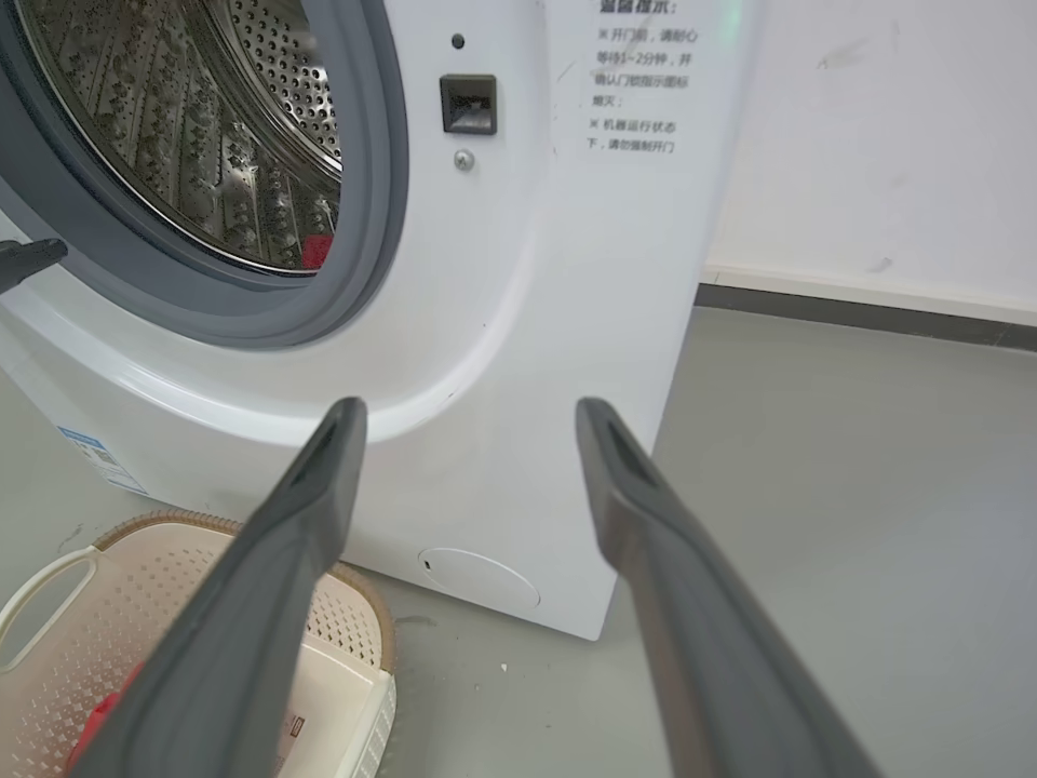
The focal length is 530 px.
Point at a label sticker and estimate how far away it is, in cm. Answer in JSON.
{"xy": [635, 84], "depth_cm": 17.1}
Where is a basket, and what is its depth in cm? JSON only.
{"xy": [36, 695], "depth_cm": 41.9}
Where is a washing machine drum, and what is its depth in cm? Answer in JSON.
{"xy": [185, 79], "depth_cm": 59.1}
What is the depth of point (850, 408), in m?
0.699
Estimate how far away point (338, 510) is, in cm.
8.7
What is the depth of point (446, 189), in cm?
24.3
